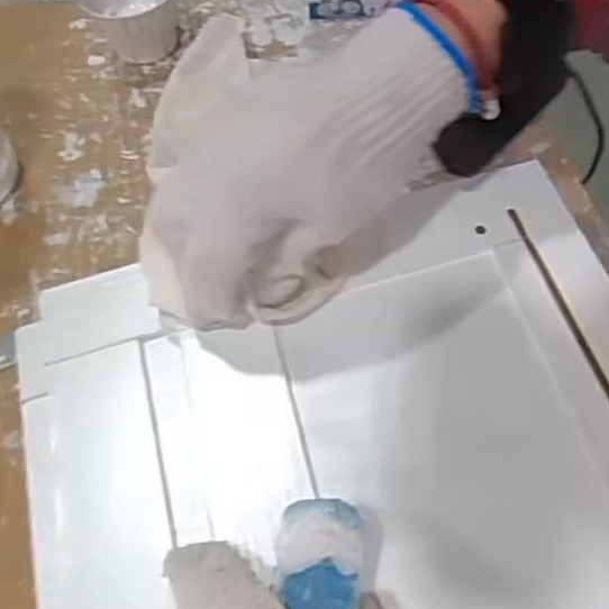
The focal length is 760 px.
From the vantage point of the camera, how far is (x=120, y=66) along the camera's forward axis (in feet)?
1.633

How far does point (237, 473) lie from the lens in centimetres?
29.6

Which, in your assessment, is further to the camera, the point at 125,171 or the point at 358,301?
the point at 125,171

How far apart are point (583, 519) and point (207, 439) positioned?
14.0 centimetres

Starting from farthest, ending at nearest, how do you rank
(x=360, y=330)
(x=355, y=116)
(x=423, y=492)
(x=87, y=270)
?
(x=87, y=270) → (x=360, y=330) → (x=423, y=492) → (x=355, y=116)

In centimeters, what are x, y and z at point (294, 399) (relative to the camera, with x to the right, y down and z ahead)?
(-0.3, 3.5, 30.3)

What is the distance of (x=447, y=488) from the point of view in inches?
11.22

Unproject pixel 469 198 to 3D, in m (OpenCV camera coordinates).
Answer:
(0.076, -0.049, 0.338)

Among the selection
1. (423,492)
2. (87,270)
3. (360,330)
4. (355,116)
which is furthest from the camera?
(87,270)

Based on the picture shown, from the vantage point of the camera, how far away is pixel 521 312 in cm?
30.9

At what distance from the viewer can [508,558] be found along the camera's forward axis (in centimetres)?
26.9

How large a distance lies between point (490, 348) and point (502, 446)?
0.038 metres

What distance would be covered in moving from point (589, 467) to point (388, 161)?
0.133 metres

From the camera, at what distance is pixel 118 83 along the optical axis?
49.0 centimetres

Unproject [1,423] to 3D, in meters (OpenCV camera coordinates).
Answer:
(-0.141, 0.053, 0.376)

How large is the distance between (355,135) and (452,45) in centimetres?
4.9

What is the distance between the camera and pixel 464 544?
0.274m

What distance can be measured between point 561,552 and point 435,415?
0.208 ft

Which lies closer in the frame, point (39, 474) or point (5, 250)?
point (39, 474)

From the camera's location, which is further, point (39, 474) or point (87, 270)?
point (87, 270)

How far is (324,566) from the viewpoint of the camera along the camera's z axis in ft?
0.758

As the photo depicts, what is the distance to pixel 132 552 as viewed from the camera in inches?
11.73

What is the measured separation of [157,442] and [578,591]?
0.161 metres
